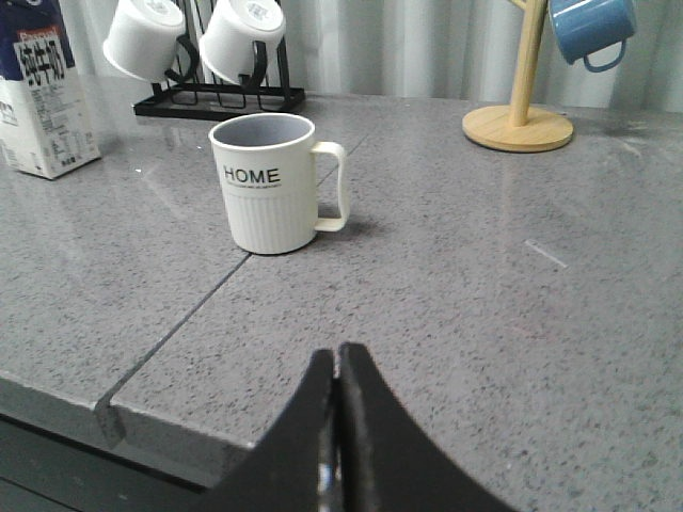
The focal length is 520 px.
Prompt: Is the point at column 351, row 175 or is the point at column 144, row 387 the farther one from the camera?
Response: point at column 351, row 175

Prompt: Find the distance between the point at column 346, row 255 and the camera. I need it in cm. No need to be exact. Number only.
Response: 43

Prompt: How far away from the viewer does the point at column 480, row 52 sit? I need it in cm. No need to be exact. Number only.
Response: 76

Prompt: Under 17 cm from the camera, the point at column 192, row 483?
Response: no

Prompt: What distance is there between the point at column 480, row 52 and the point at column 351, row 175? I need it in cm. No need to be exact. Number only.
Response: 33

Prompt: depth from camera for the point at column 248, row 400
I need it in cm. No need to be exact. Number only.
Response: 31

